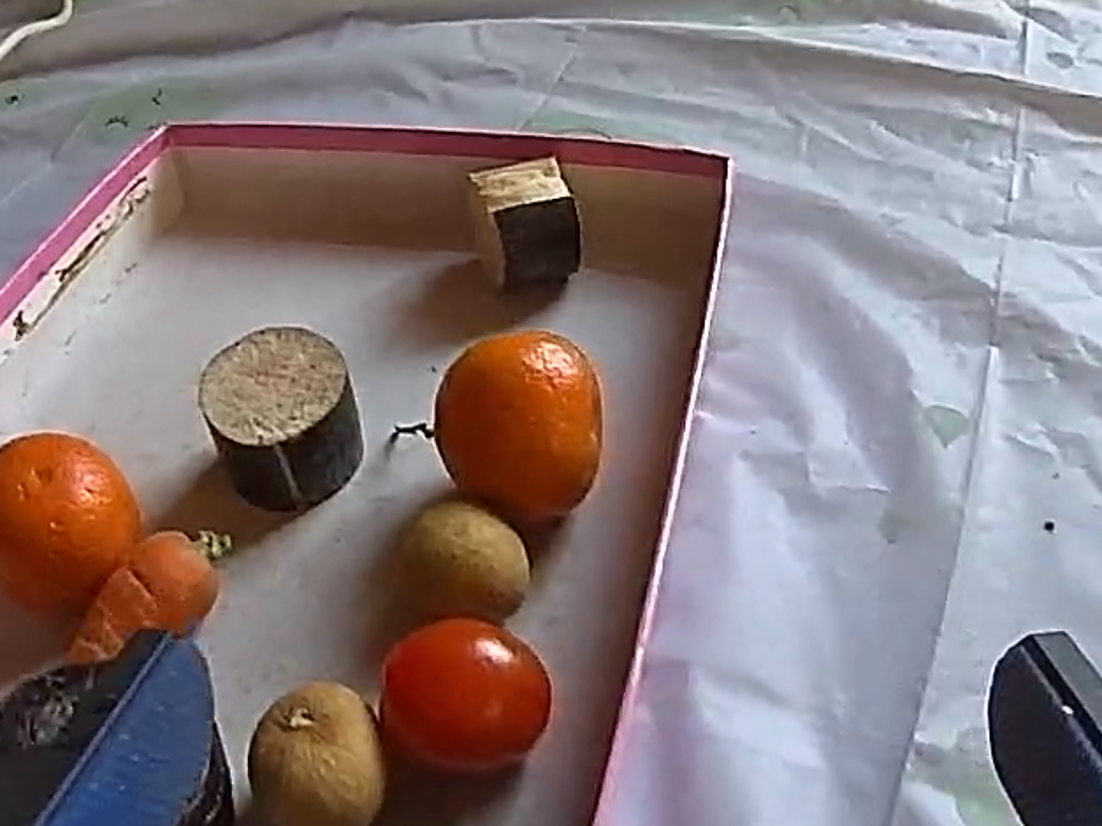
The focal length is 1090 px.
Question: Which border of the image, right or left, is farther from the small round brown fruit at (319, 772)?
Answer: right

Question: If the small round brown fruit at (319, 772) were knocked straight sideways toward the farther of the photo's left and right edges, which edge would it head for, left or right?
Answer: right

